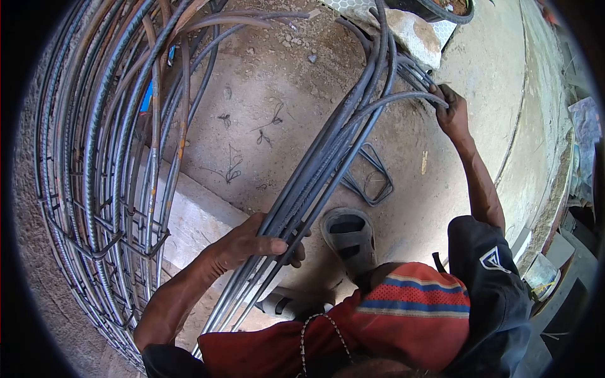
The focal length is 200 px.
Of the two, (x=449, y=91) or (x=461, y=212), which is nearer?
(x=449, y=91)

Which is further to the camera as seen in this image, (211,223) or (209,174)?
(209,174)

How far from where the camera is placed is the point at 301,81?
1.115 feet

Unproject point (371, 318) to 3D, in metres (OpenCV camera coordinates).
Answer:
(0.048, 0.102, 0.121)

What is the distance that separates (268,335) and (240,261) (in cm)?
15.3

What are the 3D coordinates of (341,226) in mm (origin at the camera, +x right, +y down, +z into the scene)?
(74, 91, 442)

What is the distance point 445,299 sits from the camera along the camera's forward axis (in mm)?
108

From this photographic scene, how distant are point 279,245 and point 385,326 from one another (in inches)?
4.87

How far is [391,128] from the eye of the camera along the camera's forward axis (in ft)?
1.290

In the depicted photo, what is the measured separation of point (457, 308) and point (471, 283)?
0.057m

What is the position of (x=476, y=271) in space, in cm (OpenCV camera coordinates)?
(18.0, 9.2, 13.7)

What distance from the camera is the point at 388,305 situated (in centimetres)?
12.0

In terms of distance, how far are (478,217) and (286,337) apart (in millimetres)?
391

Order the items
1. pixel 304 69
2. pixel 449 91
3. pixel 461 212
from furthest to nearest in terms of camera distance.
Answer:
pixel 461 212, pixel 304 69, pixel 449 91

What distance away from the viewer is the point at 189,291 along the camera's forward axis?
184 millimetres

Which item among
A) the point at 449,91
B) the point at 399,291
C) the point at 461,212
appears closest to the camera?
the point at 399,291

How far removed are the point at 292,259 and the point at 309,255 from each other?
228mm

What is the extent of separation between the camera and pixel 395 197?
0.450m

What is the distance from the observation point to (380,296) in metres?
0.127

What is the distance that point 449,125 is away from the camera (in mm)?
261

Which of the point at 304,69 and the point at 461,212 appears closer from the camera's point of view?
the point at 304,69

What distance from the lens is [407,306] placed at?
0.114m

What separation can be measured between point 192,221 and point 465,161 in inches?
20.88
